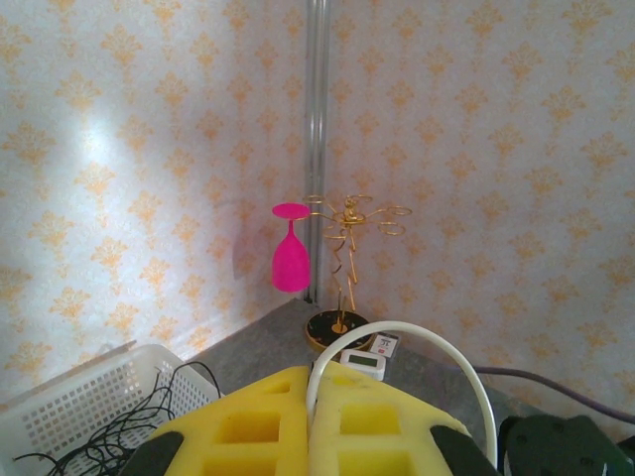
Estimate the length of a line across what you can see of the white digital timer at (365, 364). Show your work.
Actual size ≈ 9.0 cm
Edge pixels: (340, 358), (384, 369)
Apparent size = √((384 - 340)² + (369 - 358)²) = 45 px
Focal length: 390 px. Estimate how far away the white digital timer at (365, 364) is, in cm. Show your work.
Distance from the camera = focal length · actual size / apparent size = 390 · 9.0 / 45 = 78.0 cm
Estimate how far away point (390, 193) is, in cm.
84.9
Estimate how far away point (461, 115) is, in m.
0.707
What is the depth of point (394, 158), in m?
0.818
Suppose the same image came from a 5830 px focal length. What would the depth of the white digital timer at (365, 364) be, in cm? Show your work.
Distance from the camera = focal length · actual size / apparent size = 5830 · 9.0 / 45 = 1166.0 cm
